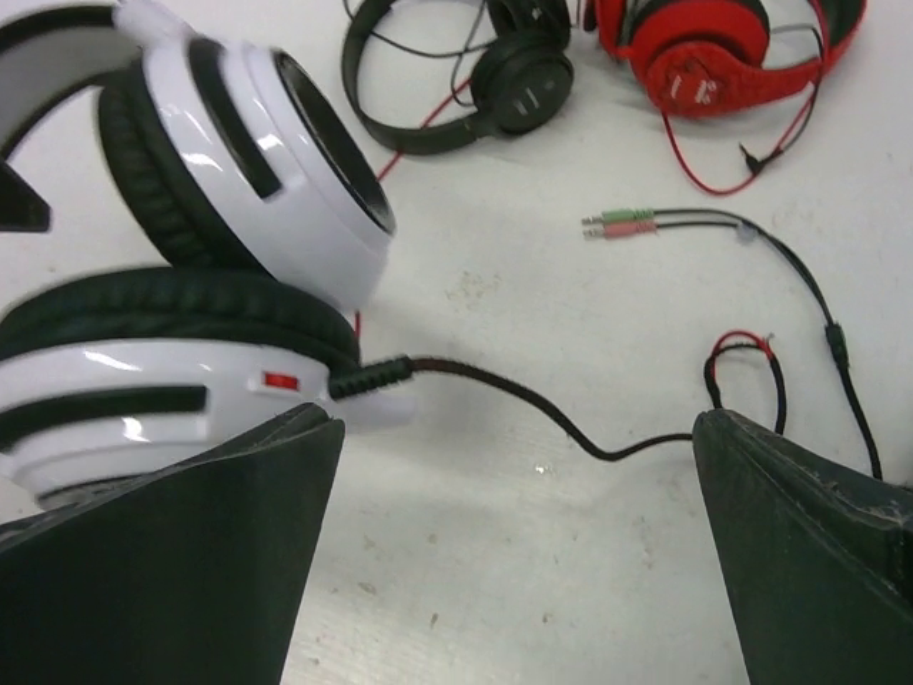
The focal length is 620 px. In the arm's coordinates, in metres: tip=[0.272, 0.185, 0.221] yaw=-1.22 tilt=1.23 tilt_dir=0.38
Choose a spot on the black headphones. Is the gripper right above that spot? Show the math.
Black headphones: pixel (524, 67)
Where the gripper would land: (551, 507)
Error right in the picture ≈ -0.009 m
Error up in the picture ≈ 0.263 m
Picture right, in the arm's axes = (cos(yaw), sin(yaw)) = (cos(-1.22), sin(-1.22)) = (0.344, -0.939)
Picture up, in the arm's axes = (-sin(yaw), cos(yaw)) = (0.939, 0.344)
Move = error right × picture right + error up × picture up = -0.009 × (0.344, -0.939) + 0.263 × (0.939, 0.344) = (0.244, 0.099) m
New position = tip + move = (0.272, 0.185) + (0.244, 0.099) = (0.516, 0.284) m
Distance to move = √(0.244² + 0.099²) = 0.263 m
Lined up (within 0.02 m)? 0.263 ≥ 0.02, so no
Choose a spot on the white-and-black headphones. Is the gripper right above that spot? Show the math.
White-and-black headphones: pixel (146, 360)
Where the gripper would land: (551, 507)
Error right in the picture ≈ -0.086 m
Error up in the picture ≈ 0.012 m
Picture right, in the arm's axes = (cos(yaw), sin(yaw)) = (cos(-1.22), sin(-1.22)) = (0.344, -0.939)
Picture up, in the arm's axes = (-sin(yaw), cos(yaw)) = (0.939, 0.344)
Move = error right × picture right + error up × picture up = -0.086 × (0.344, -0.939) + 0.012 × (0.939, 0.344) = (-0.018, 0.085) m
New position = tip + move = (0.272, 0.185) + (-0.018, 0.085) = (0.254, 0.270) m
Distance to move = √((-0.018)² + 0.085²) = 0.087 m
Lined up (within 0.02 m)? 0.087 ≥ 0.02, so no
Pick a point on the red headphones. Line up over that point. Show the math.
Red headphones: pixel (692, 43)
Where the gripper would land: (551, 507)
Error right in the picture ≈ 0.095 m
Error up in the picture ≈ 0.266 m
Picture right, in the arm's axes = (cos(yaw), sin(yaw)) = (cos(-1.22), sin(-1.22)) = (0.344, -0.939)
Picture up, in the arm's axes = (-sin(yaw), cos(yaw)) = (0.939, 0.344)
Move = error right × picture right + error up × picture up = 0.095 × (0.344, -0.939) + 0.266 × (0.939, 0.344) = (0.282, 0.002) m
New position = tip + move = (0.272, 0.185) + (0.282, 0.002) = (0.554, 0.187) m
Distance to move = √(0.282² + 0.002²) = 0.282 m
Lined up before the move (within 0.02 m)? 0.282 ≥ 0.02, so no
